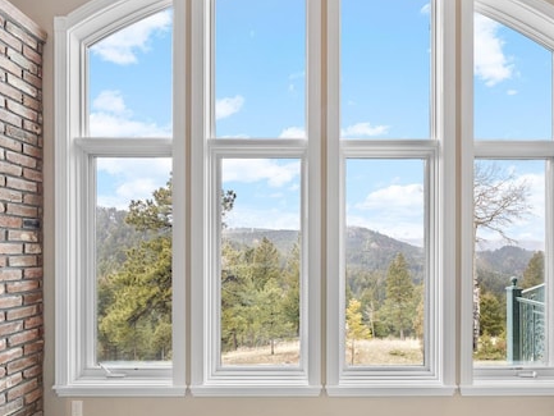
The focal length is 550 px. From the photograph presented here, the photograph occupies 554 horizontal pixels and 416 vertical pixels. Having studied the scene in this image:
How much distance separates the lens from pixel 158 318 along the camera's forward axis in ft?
11.0

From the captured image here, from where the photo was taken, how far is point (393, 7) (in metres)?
3.31

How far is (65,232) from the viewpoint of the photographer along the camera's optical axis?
3.26 m

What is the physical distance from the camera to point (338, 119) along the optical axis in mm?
3172

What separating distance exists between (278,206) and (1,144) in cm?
148

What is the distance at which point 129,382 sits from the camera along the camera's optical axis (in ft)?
10.6

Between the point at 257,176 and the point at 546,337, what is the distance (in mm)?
1992

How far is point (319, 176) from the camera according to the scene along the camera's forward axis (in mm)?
3157

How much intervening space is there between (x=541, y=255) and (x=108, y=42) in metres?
2.92

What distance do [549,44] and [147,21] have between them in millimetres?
2441

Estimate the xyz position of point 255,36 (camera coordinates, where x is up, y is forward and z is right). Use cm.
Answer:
(102, 335, -13)

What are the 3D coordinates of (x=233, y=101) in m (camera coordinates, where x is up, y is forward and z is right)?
(0.63, 3.34, -0.25)

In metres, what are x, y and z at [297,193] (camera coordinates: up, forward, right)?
(0.08, 3.29, 0.12)

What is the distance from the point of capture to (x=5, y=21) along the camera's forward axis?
296cm

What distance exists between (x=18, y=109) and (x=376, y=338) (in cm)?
237

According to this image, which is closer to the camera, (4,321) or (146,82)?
(4,321)

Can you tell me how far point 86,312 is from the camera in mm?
3368

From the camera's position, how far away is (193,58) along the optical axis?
10.6 feet

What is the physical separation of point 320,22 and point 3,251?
210 cm
